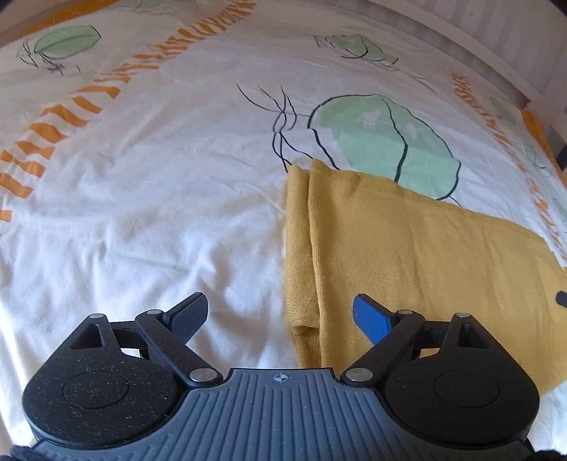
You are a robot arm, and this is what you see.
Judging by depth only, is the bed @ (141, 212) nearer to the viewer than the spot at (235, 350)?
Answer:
Nope
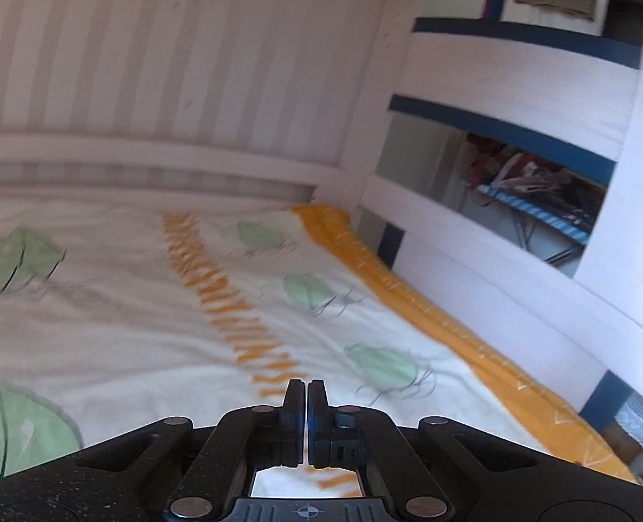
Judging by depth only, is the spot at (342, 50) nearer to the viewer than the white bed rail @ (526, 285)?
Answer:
Nope
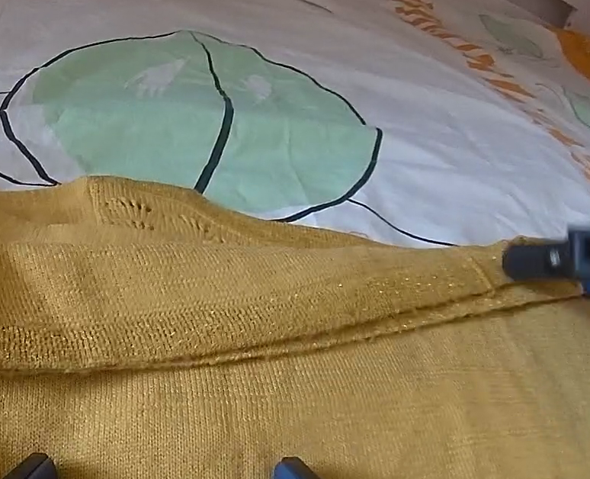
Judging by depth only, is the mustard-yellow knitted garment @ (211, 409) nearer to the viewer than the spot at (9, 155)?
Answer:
Yep
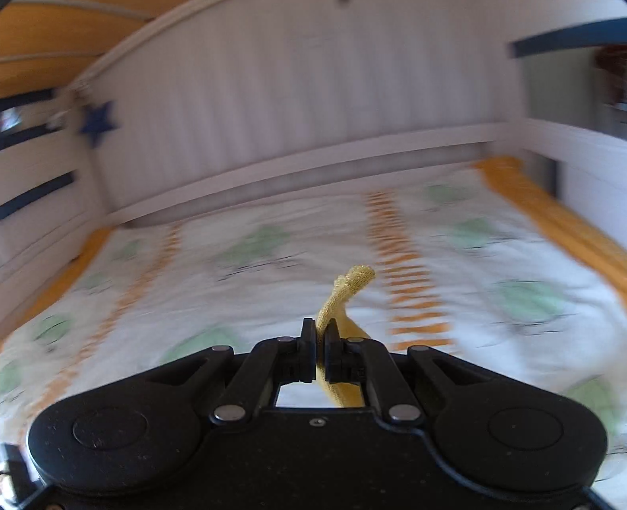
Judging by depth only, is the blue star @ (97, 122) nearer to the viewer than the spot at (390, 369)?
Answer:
Nope
